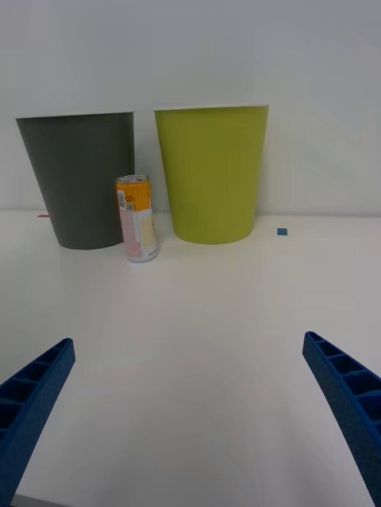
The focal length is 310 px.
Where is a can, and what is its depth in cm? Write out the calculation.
Location: (137, 219)
Opposite edges: (131, 176), (142, 262)
Apparent size = √((142 - 131)² + (262 - 176)²) = 87 px
Real size ≈ 13.9 cm
Depth = focal length · real size / apparent size = 310 · 13.9 / 87 = 49.5 cm
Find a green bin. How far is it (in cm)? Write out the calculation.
Location: (211, 175)
Opposite edges: (211, 107), (217, 244)
Apparent size = √((217 - 211)² + (244 - 107)²) = 137 px
Real size ≈ 23.1 cm
Depth = focal length · real size / apparent size = 310 · 23.1 / 137 = 52.3 cm
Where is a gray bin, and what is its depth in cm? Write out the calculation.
Location: (82, 181)
Opposite edges: (74, 115), (81, 249)
Apparent size = √((81 - 74)² + (249 - 115)²) = 134 px
Real size ≈ 23.0 cm
Depth = focal length · real size / apparent size = 310 · 23.0 / 134 = 53.2 cm
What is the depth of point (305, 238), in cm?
57.9
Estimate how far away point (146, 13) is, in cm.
57.7
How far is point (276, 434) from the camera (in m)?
0.234
